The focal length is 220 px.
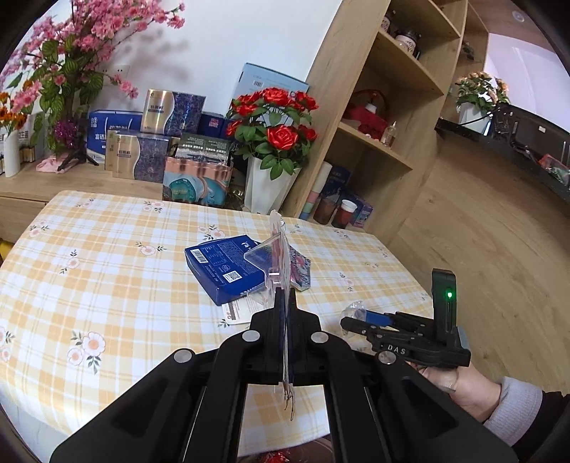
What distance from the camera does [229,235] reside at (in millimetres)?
525

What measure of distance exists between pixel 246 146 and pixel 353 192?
63.8cm

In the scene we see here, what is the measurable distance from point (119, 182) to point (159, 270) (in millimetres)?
486

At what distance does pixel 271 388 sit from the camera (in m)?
0.253

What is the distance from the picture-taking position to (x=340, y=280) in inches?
21.07

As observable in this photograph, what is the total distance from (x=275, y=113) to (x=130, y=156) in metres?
0.516

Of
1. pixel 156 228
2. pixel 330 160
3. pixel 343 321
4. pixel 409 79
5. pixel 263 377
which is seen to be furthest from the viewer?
pixel 330 160

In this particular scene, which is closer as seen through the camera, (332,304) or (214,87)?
(332,304)

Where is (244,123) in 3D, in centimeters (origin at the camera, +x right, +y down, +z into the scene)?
(-11.2, -32.3, 55.9)

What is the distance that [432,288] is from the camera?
0.640 ft

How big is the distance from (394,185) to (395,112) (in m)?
0.366

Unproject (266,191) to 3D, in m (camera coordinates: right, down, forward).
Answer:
(-0.054, -0.141, 0.676)

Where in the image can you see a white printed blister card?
(280, 246)

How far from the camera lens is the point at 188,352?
2.62 inches

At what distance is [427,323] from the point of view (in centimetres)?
23.7

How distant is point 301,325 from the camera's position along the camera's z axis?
0.091m

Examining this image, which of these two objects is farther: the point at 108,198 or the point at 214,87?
the point at 214,87

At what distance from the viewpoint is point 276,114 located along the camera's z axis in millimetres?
507

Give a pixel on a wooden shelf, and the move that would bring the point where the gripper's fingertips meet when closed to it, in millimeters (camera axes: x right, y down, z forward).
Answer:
(384, 150), offset (353, -337, 535)
